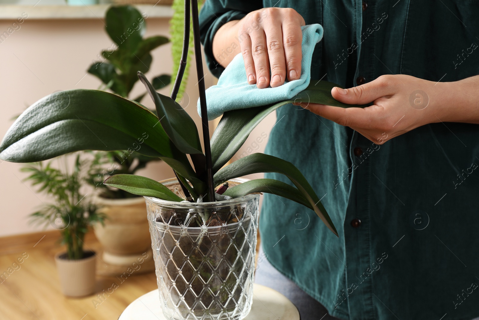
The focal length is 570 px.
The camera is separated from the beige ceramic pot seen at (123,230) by 167.0cm.
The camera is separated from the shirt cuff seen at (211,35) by 82.4cm.
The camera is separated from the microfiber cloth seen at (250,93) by 58.8cm.
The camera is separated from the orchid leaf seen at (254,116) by 58.8cm.
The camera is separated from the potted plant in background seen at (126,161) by 171.4cm.
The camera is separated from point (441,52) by 73.7cm.
